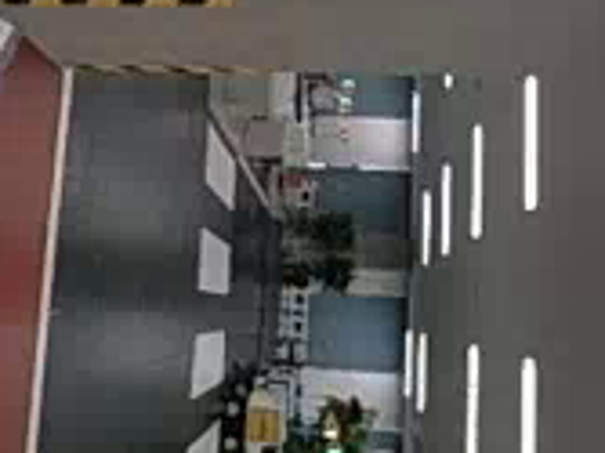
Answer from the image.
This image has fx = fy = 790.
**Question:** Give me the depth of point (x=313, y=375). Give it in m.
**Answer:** 12.0 meters

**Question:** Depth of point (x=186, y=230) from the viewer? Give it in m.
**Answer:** 6.2 meters

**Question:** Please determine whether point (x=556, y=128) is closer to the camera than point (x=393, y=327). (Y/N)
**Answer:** Y

